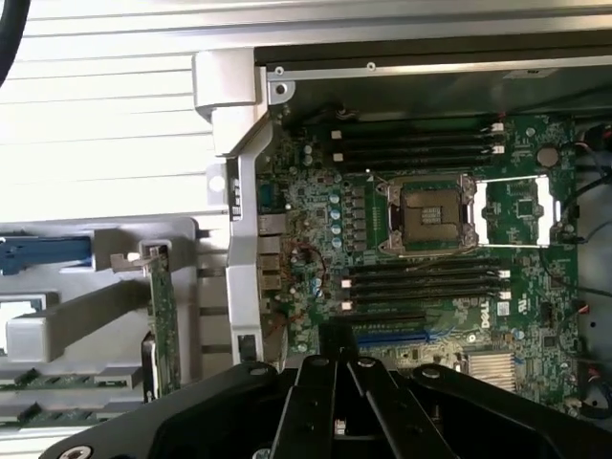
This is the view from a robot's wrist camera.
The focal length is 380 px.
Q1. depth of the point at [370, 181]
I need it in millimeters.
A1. 355 mm

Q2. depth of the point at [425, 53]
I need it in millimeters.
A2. 203 mm

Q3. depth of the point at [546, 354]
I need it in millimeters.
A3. 365 mm

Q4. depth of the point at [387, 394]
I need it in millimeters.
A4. 91 mm

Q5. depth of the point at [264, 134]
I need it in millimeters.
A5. 218 mm

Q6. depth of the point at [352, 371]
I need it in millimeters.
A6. 107 mm

